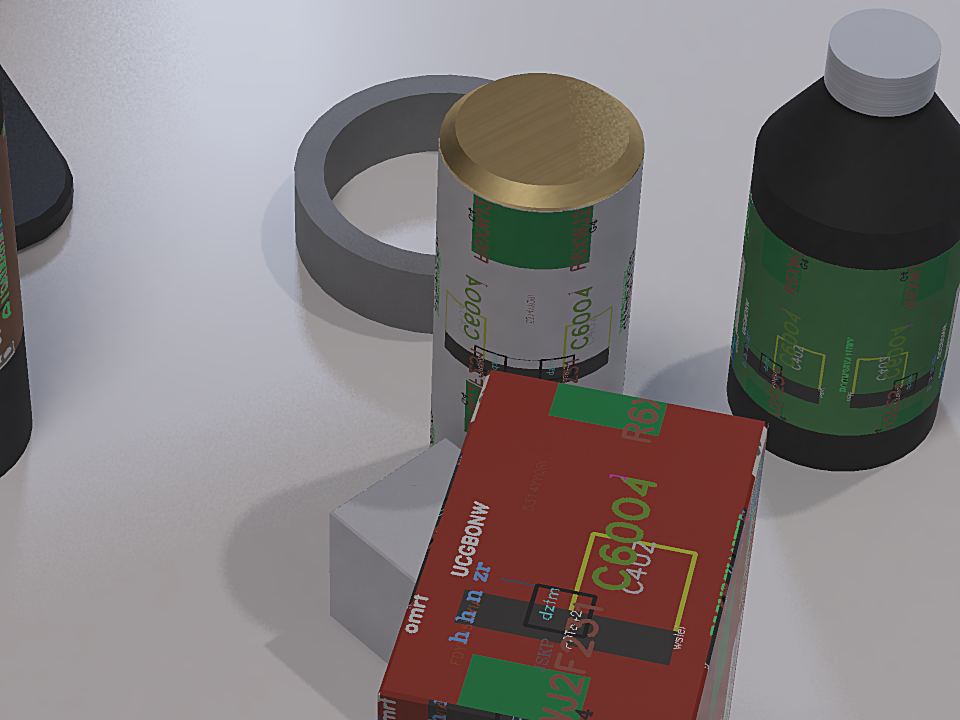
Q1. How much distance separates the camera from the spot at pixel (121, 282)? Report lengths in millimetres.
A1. 970 millimetres

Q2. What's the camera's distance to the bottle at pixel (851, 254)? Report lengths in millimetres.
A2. 864 millimetres

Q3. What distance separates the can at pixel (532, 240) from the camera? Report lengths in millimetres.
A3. 812 millimetres

